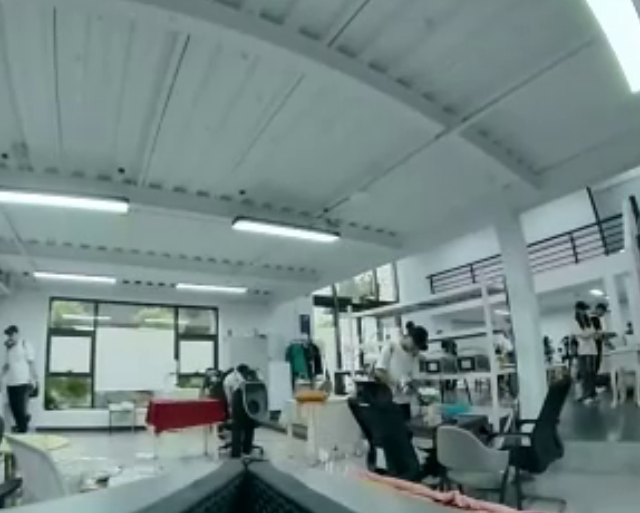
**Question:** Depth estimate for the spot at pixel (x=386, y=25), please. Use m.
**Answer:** 1.713

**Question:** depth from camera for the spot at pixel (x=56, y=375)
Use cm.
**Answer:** 430.9

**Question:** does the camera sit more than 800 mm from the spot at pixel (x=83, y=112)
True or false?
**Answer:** true

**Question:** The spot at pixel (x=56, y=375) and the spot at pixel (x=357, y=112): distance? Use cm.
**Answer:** 583.7

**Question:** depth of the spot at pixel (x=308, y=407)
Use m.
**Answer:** 3.673

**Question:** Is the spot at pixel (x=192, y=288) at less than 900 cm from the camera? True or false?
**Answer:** true

